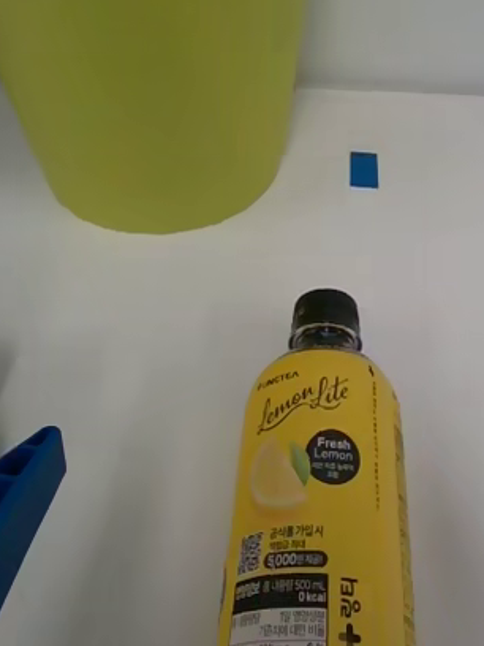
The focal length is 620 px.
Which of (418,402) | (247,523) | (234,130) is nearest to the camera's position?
(247,523)

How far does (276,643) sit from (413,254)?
0.767 ft

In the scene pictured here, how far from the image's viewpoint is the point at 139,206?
0.349m

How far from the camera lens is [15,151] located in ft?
1.368

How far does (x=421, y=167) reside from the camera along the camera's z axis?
40.2 cm

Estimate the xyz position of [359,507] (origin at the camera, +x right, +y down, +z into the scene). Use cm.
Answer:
(3.8, 5.9, 20.4)

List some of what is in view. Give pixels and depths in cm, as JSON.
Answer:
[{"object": "yellow-label bottle", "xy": [318, 542], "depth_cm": 19.6}]

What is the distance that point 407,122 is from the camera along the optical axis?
0.433 m

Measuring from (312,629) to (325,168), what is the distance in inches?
11.50

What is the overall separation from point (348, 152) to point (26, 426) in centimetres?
26.3

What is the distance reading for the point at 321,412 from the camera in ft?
0.731

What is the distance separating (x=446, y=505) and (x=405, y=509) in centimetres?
5.3

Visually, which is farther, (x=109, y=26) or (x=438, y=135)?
(x=438, y=135)

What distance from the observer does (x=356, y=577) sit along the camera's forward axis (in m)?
0.191

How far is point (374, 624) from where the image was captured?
18.5cm

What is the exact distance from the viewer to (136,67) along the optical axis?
27.2cm

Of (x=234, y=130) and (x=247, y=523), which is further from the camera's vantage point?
(x=234, y=130)

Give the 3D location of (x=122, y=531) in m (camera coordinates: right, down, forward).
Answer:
(-0.048, 0.083, 0.264)
